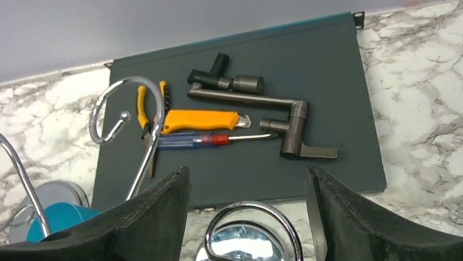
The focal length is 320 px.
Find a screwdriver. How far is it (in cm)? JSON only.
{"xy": [175, 141], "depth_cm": 48.5}
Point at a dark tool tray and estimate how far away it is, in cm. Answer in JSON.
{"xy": [308, 61], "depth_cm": 49.9}
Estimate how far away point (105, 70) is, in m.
0.66
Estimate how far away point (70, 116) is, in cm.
63.3
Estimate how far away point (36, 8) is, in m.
0.53
